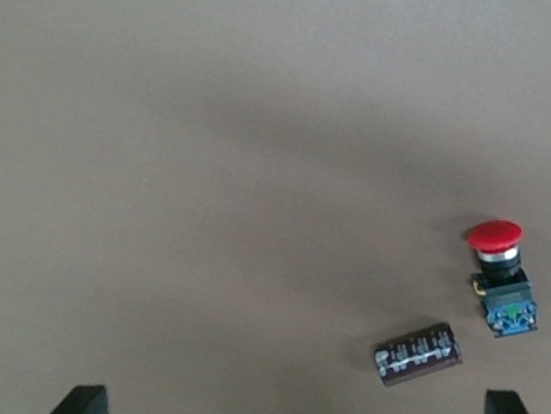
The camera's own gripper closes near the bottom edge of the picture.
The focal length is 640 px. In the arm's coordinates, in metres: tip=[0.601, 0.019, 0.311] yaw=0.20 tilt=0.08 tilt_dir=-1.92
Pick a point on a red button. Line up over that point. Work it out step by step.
Red button: at (497, 235)
Going straight down, the gripper lands at: (344, 175)
Gap right in the image ≈ 0.110 m
Gap up in the image ≈ -0.040 m
Image right, in the arm's axes = (cos(yaw), sin(yaw)) = (cos(0.20), sin(0.20)) = (0.980, 0.199)
Image up, in the arm's axes = (-sin(yaw), cos(yaw)) = (-0.199, 0.980)
Move = gap right * image right + gap up * image up = 0.110 * (0.980, 0.199) + (-0.040) * (-0.199, 0.980) = (0.116, -0.017) m
Goal = tip + move = (0.601, 0.019) + (0.116, -0.017) = (0.717, 0.002) m
Distance to move = sqrt(0.116^2 + (-0.017)^2) = 0.117 m
Lined up to begin with (within 0.02 m)? 0.117 >= 0.02, so no
